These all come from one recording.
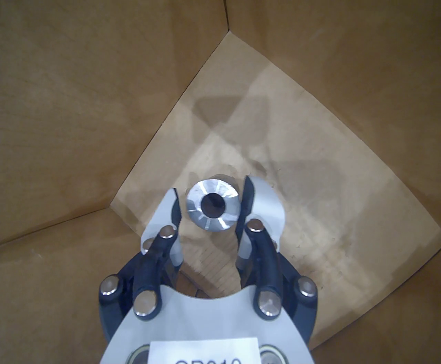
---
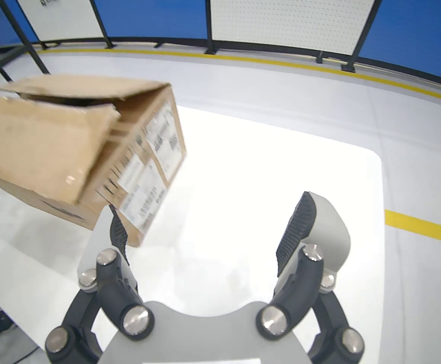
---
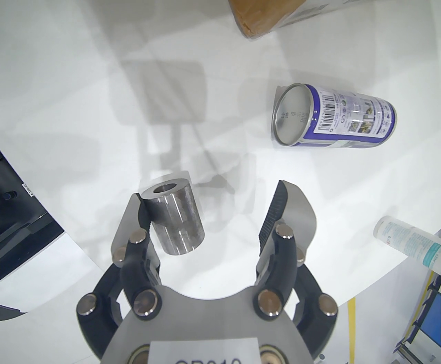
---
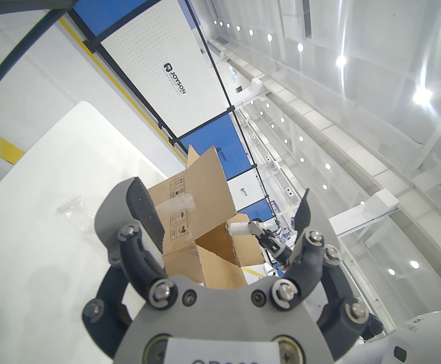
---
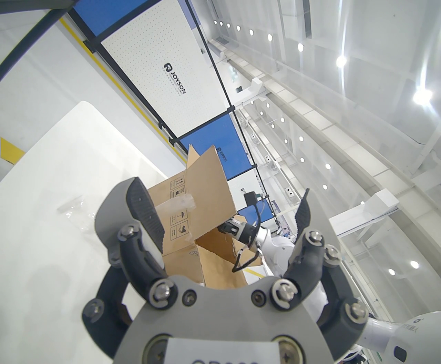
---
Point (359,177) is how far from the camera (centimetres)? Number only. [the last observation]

509.0

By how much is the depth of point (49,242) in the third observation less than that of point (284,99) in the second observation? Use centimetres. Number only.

122.8

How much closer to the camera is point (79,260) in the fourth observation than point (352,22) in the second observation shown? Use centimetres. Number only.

132.9

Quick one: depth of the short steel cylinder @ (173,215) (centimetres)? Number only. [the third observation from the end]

11.4

